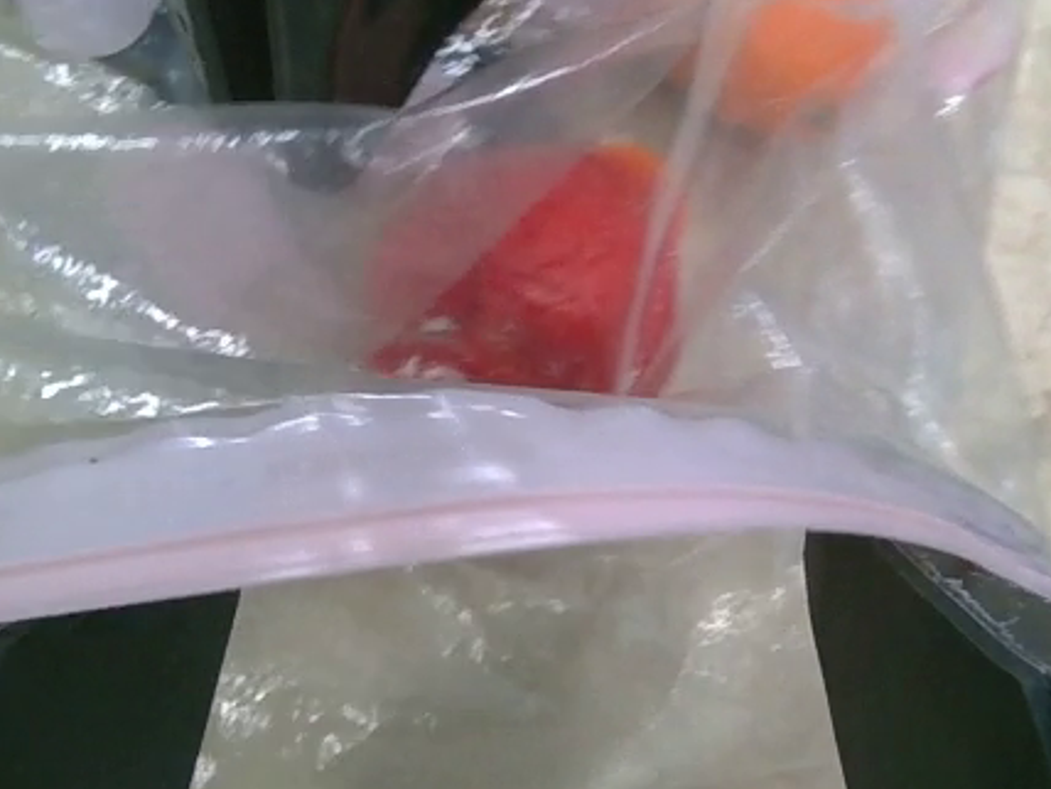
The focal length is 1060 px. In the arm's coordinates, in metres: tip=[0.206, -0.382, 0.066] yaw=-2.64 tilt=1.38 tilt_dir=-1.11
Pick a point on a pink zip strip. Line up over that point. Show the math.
Pink zip strip: pixel (256, 529)
Where the gripper would land: (466, 608)
Offset right in the picture ≈ -0.030 m
Offset up in the picture ≈ -0.024 m, ignoring height (the point only appears above the landing spot because of the viewpoint)
Picture right, in the arm's axes = (cos(yaw), sin(yaw)) = (cos(-2.64), sin(-2.64)) = (-0.877, -0.481)
Picture up, in the arm's axes = (-sin(yaw), cos(yaw)) = (0.481, -0.877)
Move = offset right · picture right + offset up · picture up = -0.030 · (-0.877, -0.481) + (-0.024) · (0.481, -0.877) = (0.015, 0.035) m
New position = tip + move = (0.206, -0.382) + (0.015, 0.035) = (0.221, -0.347) m
Distance to move = √(0.015² + 0.035²) = 0.038 m
Lined up already (within 0.02 m)? 0.038 ≥ 0.02, so no
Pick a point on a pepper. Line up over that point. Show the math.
Pepper: pixel (551, 271)
Where the gripper would land: (466, 608)
Offset right in the picture ≈ 0.009 m
Offset up in the picture ≈ 0.056 m
Picture right, in the arm's axes = (cos(yaw), sin(yaw)) = (cos(-2.64), sin(-2.64)) = (-0.877, -0.481)
Picture up, in the arm's axes = (-sin(yaw), cos(yaw)) = (0.481, -0.877)
Move = offset right · picture right + offset up · picture up = 0.009 · (-0.877, -0.481) + 0.056 · (0.481, -0.877) = (0.019, -0.053) m
New position = tip + move = (0.206, -0.382) + (0.019, -0.053) = (0.225, -0.435) m
Distance to move = √(0.019² + (-0.053)²) = 0.056 m
Lined up already (within 0.02 m)? 0.056 ≥ 0.02, so no
